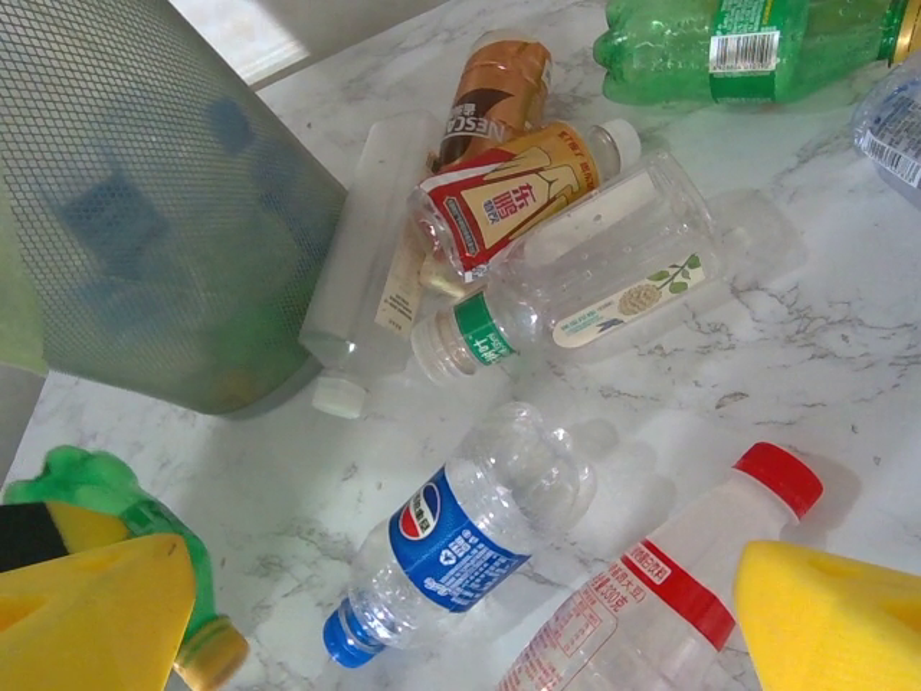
Q1. To bring the slim white bottle at 360,320 within the gripper's grasp, should the gripper travel toward the camera image's left side?
A1. Yes

Q2. To stack the Pepsi bottle at 513,488 on top of the slim white bottle at 360,320, which way across the picture must the Pepsi bottle at 513,488 be moved, right or left?
A2. Left

